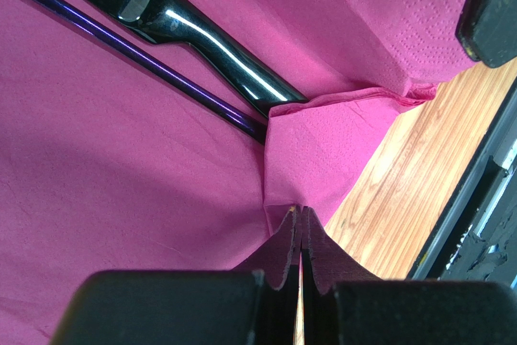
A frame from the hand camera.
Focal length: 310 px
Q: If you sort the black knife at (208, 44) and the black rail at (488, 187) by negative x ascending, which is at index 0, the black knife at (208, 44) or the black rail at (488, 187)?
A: the black rail
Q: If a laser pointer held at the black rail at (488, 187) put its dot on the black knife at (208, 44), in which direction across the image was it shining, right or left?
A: left
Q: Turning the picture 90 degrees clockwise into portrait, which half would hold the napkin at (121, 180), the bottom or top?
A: top
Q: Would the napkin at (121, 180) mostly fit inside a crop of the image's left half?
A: yes
